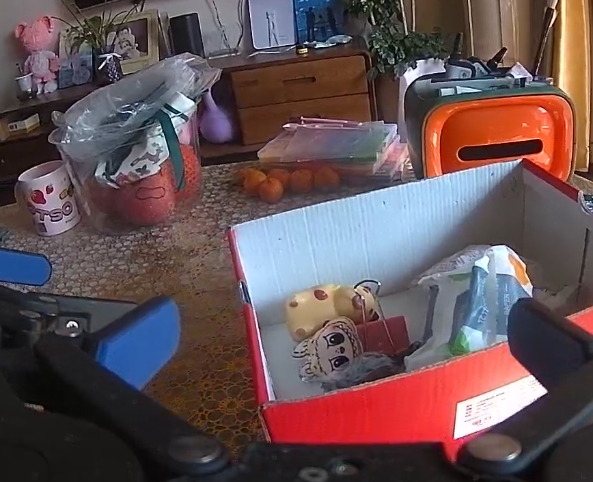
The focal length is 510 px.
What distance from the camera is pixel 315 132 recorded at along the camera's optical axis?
0.79 meters

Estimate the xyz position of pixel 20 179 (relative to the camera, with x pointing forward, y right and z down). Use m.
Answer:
(0.706, -0.431, -0.083)

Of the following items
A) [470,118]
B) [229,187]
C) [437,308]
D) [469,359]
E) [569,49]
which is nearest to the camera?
[469,359]

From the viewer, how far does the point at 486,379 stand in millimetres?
249

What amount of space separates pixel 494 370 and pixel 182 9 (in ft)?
7.21

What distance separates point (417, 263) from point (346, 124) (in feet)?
1.25

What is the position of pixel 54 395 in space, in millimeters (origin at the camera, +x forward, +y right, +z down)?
(77, -41, 27)

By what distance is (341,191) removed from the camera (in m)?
0.70

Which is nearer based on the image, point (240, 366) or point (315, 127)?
point (240, 366)

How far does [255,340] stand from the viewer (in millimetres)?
285

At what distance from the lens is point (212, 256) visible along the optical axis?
1.982 ft

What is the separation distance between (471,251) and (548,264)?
9.9cm

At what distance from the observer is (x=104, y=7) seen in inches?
80.41

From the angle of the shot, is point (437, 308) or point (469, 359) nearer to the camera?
point (469, 359)

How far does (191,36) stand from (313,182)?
160.2cm

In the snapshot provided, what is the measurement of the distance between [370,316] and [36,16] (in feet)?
7.94

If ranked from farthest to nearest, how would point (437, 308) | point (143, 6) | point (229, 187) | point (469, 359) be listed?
point (143, 6), point (229, 187), point (437, 308), point (469, 359)

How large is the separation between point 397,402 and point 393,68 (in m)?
1.68

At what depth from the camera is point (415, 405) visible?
0.25 m

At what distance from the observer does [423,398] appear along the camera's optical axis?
24.5 centimetres

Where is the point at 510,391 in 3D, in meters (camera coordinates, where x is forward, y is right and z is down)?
(0.261, 0.118, 0.088)

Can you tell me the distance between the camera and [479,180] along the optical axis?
1.442 ft

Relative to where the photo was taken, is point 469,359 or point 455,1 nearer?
point 469,359
